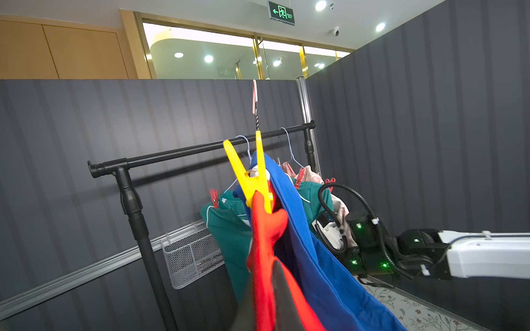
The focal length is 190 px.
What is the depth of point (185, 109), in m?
0.650
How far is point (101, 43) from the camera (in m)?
1.777
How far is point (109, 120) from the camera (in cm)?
53.1
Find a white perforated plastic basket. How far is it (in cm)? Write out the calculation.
Pixel: (192, 251)
Edges: (180, 233), (200, 277)
Size in pixels = √((200 - 180)² + (277 - 233)²) = 48 px
Actual size ≈ 14.7 cm
Depth = focal length × actual size / size in pixels = 190 × 14.7 / 48 = 58.2 cm
